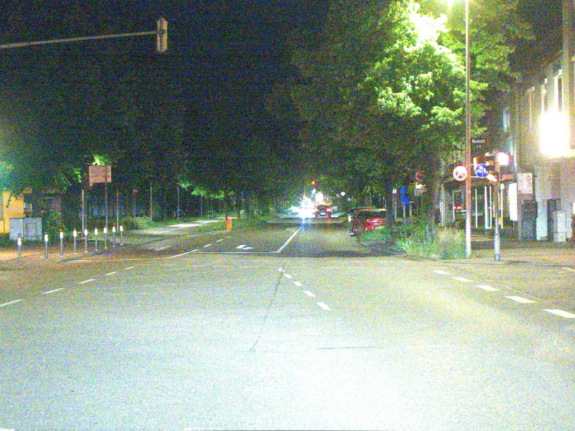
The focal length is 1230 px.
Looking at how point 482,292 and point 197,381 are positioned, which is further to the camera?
point 482,292

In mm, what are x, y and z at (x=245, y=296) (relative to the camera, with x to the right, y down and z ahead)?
(-728, 1389, 21257)

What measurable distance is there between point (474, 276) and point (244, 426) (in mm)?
20211

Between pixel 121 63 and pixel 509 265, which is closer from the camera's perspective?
pixel 509 265

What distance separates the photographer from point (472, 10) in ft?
131

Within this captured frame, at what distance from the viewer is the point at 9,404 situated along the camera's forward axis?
9.50m

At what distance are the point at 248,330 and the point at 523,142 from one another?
128 feet

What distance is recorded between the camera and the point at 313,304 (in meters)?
19.7

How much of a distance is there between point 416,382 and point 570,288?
13.4m

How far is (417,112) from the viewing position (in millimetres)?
38388

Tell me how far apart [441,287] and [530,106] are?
2827 centimetres

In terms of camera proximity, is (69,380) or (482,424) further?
(69,380)

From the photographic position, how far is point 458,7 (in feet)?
131

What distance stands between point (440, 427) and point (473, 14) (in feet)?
107

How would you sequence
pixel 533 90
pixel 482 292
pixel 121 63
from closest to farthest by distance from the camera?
1. pixel 482 292
2. pixel 533 90
3. pixel 121 63

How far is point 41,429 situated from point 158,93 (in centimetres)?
5979

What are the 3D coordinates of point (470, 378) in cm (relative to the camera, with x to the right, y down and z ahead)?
(165, 146, 1112)

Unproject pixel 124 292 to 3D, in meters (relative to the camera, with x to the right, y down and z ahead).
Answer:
(-2.89, 1.35, 21.80)

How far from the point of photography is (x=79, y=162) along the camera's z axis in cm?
6243

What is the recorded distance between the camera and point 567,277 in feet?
89.2

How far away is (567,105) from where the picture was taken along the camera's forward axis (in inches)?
1730

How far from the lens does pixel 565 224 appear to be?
48079 mm

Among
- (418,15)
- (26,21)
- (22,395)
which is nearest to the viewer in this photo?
(22,395)
